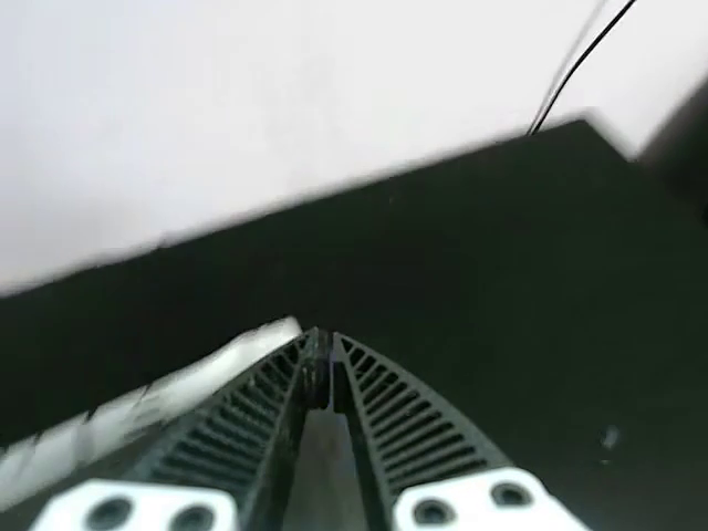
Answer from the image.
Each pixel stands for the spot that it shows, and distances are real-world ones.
What's the length of the vector from the spot at pixel (7, 410) to the spot at pixel (435, 185)?
30.1cm.
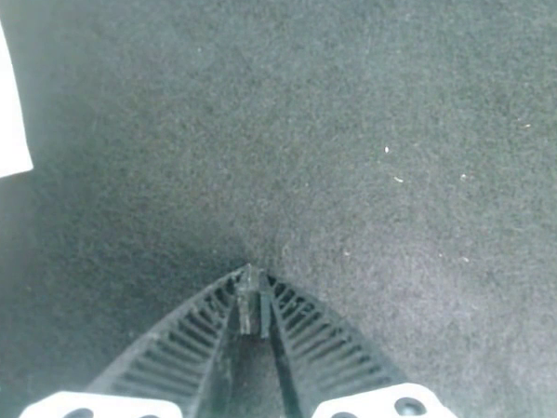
What's the length of the vector from the spot at pixel (169, 338) to the spot at pixel (453, 330)?
9.4cm.
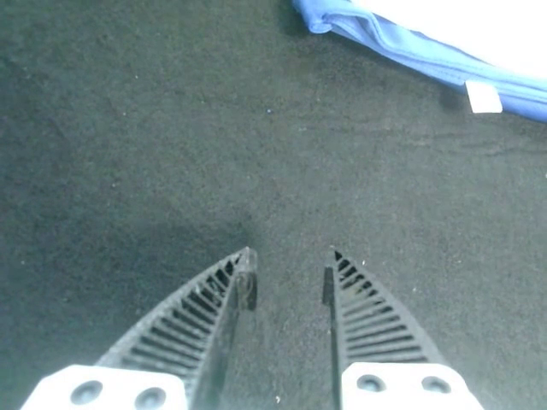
What's the length of the vector from the spot at pixel (17, 320) to the spot at pixel (39, 367)?
2.0cm.
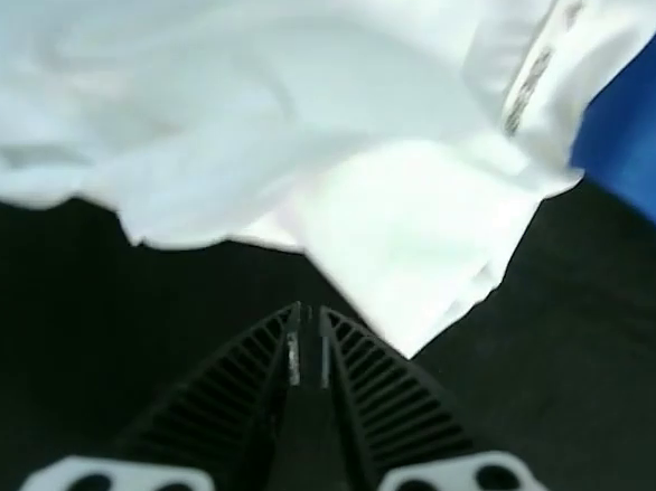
What's the length of the vector from the spot at pixel (119, 86) to the spot at pixel (614, 352)?
20.5cm.
